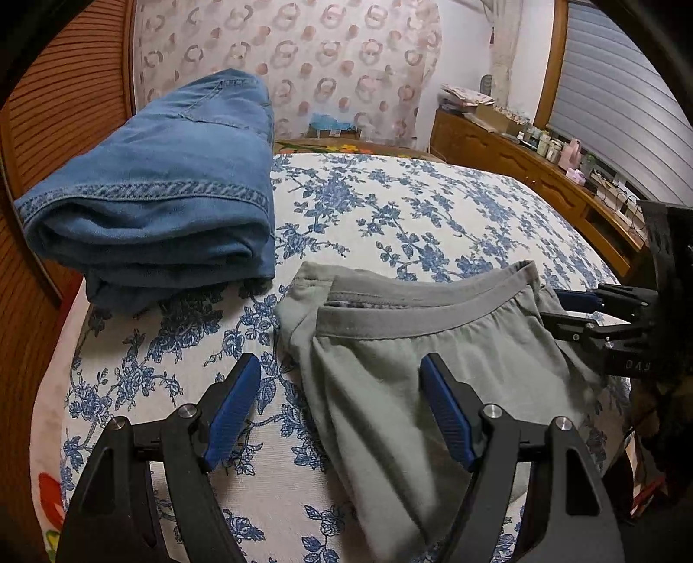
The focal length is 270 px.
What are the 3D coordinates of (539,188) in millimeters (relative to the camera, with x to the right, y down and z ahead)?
(1107, -571, 1102)

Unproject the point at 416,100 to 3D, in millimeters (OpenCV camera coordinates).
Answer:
(593, -1490, 1645)

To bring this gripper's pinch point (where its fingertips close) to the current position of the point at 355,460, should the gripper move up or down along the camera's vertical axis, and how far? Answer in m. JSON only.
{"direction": "down", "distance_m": 0.031}

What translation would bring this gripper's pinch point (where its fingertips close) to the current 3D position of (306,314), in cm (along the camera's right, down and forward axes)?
(-1.7, -2.3, 0.6)

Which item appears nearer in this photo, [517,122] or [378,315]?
[378,315]

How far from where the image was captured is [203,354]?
0.129 metres

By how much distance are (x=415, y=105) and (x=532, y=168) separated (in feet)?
3.523

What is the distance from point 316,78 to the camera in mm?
1448

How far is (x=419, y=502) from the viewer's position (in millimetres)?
76

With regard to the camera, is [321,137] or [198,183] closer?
[198,183]

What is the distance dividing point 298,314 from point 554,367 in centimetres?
16.8

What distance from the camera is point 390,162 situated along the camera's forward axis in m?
0.349

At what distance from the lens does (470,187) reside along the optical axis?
339 mm

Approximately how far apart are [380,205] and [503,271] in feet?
0.448

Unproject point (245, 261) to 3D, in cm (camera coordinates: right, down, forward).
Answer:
(-5.3, -1.7, 14.3)

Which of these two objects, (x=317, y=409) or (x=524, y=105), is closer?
(x=317, y=409)

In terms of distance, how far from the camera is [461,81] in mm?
1540

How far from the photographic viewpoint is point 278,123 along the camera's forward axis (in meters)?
1.638

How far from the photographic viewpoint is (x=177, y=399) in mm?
110

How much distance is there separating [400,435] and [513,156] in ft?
5.733

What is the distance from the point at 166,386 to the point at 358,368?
0.328 feet

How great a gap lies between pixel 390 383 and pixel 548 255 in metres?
0.284

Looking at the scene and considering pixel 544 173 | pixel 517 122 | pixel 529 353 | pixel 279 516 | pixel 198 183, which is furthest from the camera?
pixel 517 122

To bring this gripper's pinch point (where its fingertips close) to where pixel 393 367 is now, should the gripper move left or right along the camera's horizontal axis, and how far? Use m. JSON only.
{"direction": "right", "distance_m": 0.024}

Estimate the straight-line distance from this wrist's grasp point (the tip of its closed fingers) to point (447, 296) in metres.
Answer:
0.070

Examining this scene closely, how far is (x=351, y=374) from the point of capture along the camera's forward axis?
0.364 ft

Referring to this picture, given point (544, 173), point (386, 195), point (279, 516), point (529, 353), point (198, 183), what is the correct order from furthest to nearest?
point (544, 173)
point (386, 195)
point (529, 353)
point (198, 183)
point (279, 516)
